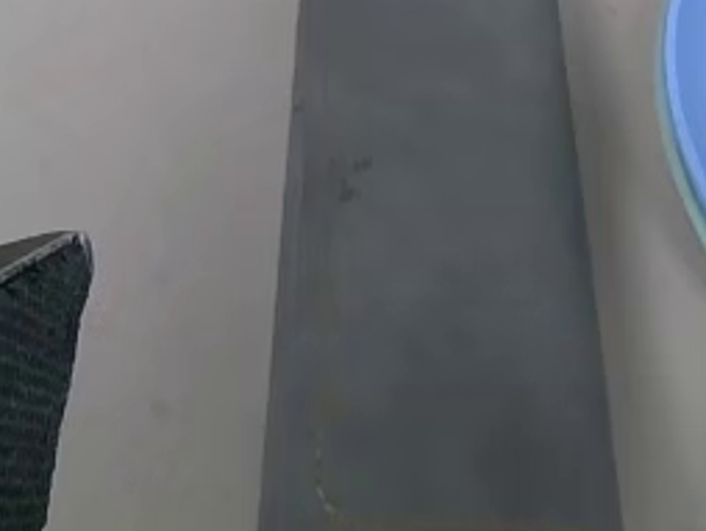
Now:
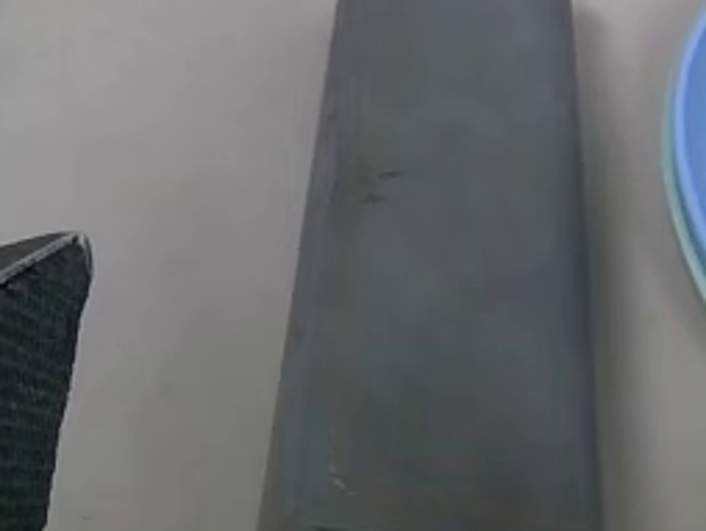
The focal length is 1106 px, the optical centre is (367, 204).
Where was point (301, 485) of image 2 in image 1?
[293, 510]
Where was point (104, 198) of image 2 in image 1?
[76, 214]
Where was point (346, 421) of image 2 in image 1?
[335, 436]
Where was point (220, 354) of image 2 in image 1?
[208, 368]
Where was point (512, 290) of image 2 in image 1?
[502, 275]
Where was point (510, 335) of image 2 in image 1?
[502, 324]
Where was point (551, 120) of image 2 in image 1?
[533, 82]
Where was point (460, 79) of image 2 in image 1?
[432, 47]
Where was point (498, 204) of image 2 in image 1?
[482, 181]
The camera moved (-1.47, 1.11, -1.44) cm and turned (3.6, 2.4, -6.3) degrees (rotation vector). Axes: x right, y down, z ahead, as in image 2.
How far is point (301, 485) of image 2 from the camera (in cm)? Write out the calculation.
In image 1: (293, 510)
Lens distortion: small
Without the rotation = (293, 510) rotated by (-3.6, -2.4, 6.3) degrees = (207, 575)
Shift in x = 207 - 301 = -94 px
Pixels from centre = 207 - 367 = -160 px
Depth = (focal length × move right - pixels from centre × move ahead) / shift = (1106 × (-1.47) - (-160) × (-1.44)) / (-94) = (-1625.82 - 230.4) / (-94) = -1856.22 / (-94) = 19.7 cm
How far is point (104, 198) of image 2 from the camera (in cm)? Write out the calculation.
In image 1: (76, 214)
Lens distortion: small
Without the rotation = (76, 214) rotated by (-3.6, -2.4, 6.3) degrees = (22, 249)
Shift in x = 22 - 104 = -82 px
Pixels from centre = 22 - 367 = -345 px
Depth = (focal length × move right - pixels from centre × move ahead) / shift = (1106 × (-1.47) - (-345) × (-1.44)) / (-82) = (-1625.82 - 496.8) / (-82) = -2122.62 / (-82) = 25.9 cm
